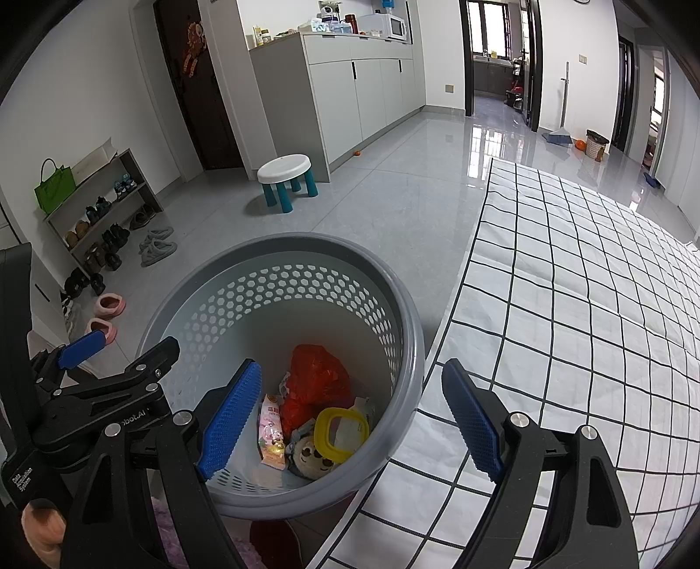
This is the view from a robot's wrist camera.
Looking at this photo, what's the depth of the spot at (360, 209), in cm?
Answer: 113.8 centimeters
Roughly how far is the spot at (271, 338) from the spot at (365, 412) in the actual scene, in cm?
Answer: 16.5 centimeters
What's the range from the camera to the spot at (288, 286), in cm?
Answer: 32.0 centimeters
